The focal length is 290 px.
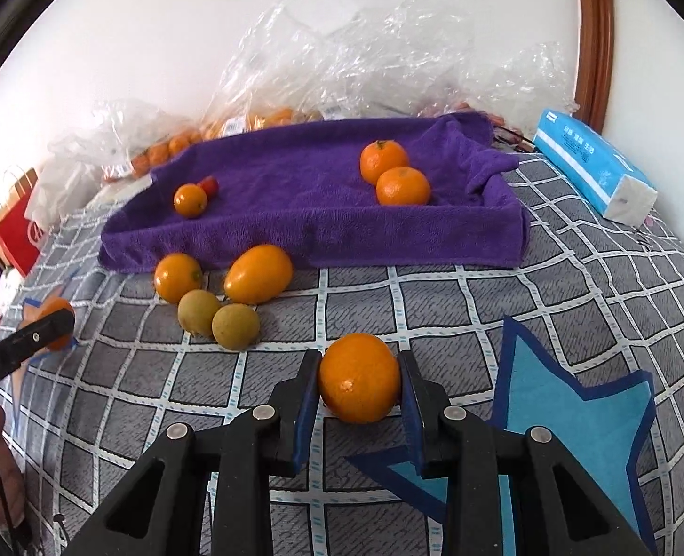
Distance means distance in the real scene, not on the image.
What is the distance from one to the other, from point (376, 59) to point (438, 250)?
11.37 inches

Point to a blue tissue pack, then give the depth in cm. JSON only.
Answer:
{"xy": [589, 167], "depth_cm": 19.5}

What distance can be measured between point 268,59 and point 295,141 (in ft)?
0.599

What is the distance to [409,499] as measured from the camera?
0.268 feet

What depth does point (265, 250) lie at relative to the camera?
0.531 feet

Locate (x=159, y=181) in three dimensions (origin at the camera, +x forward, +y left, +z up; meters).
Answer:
(0.248, 0.192, 0.101)

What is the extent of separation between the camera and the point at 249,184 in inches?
10.83

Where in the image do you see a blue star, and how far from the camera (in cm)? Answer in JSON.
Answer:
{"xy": [575, 416], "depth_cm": 9.2}

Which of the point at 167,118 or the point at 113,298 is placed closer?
the point at 113,298

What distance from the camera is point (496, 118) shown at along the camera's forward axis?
330mm

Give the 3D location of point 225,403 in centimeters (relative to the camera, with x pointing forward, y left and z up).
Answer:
(12.3, 5.7, -6.0)

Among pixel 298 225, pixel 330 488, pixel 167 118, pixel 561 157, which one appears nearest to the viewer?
pixel 330 488

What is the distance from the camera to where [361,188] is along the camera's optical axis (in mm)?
239

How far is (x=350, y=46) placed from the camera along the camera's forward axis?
0.297 metres

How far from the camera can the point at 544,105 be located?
317 millimetres

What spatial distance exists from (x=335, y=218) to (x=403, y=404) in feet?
0.353

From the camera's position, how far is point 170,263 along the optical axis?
0.537 ft

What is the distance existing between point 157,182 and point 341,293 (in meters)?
0.233
